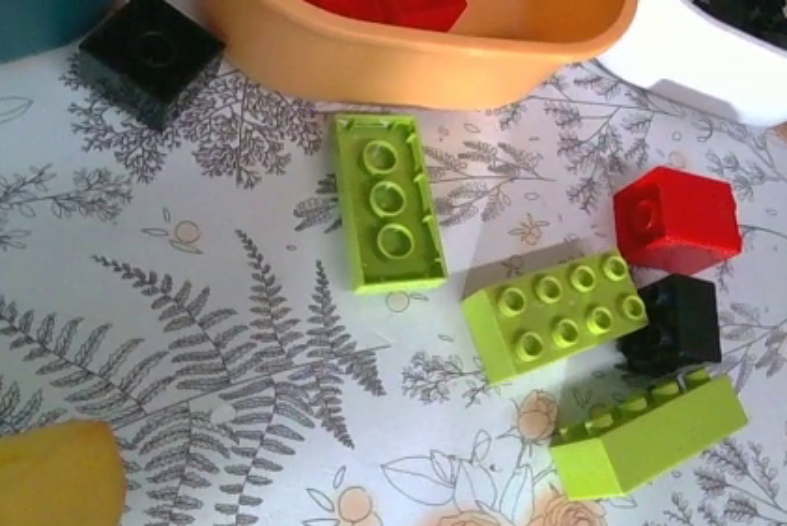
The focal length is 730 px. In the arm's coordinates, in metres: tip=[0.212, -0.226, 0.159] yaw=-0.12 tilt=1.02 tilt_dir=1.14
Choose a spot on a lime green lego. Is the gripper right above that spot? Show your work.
Lime green lego: at (389, 216)
Going straight down, the gripper lands at: (254, 521)
Offset right in the image ≈ 0.032 m
Offset up in the image ≈ 0.096 m
Image right, in the arm's axes = (cos(yaw), sin(yaw)) = (cos(-0.12), sin(-0.12)) = (0.993, -0.120)
Image up, in the arm's axes = (-sin(yaw), cos(yaw)) = (0.120, 0.993)
Move = offset right × image right + offset up × image up = 0.032 × (0.993, -0.120) + 0.096 × (0.120, 0.993) = (0.043, 0.091) m
New position = tip + move = (0.212, -0.226) + (0.043, 0.091) = (0.255, -0.135) m
Distance to move = √(0.043² + 0.091²) = 0.101 m
Lined up (within 0.02 m)? 0.101 ≥ 0.02, so no
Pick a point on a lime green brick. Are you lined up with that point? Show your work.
Lime green brick: at (604, 455)
Going straight down, the gripper lands at: (254, 521)
Offset right in the image ≈ 0.100 m
Offset up in the image ≈ 0.019 m
Image right, in the arm's axes = (cos(yaw), sin(yaw)) = (cos(-0.12), sin(-0.12)) = (0.993, -0.120)
Image up, in the arm's axes = (-sin(yaw), cos(yaw)) = (0.120, 0.993)
Move = offset right × image right + offset up × image up = 0.100 × (0.993, -0.120) + 0.019 × (0.120, 0.993) = (0.102, 0.007) m
New position = tip + move = (0.212, -0.226) + (0.102, 0.007) = (0.314, -0.219) m
Distance to move = √(0.102² + 0.007²) = 0.102 m
Lined up (within 0.02 m)? 0.102 ≥ 0.02, so no
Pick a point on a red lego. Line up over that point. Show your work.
Red lego: at (675, 216)
Going straight down, the gripper lands at: (254, 521)
Offset right in the image ≈ 0.142 m
Offset up in the image ≈ 0.110 m
Image right, in the arm's axes = (cos(yaw), sin(yaw)) = (cos(-0.12), sin(-0.12)) = (0.993, -0.120)
Image up, in the arm's axes = (-sin(yaw), cos(yaw)) = (0.120, 0.993)
Move = offset right × image right + offset up × image up = 0.142 × (0.993, -0.120) + 0.110 × (0.120, 0.993) = (0.154, 0.092) m
New position = tip + move = (0.212, -0.226) + (0.154, 0.092) = (0.366, -0.134) m
Distance to move = √(0.154² + 0.092²) = 0.179 m
Already lined up (within 0.02 m)? 0.179 ≥ 0.02, so no
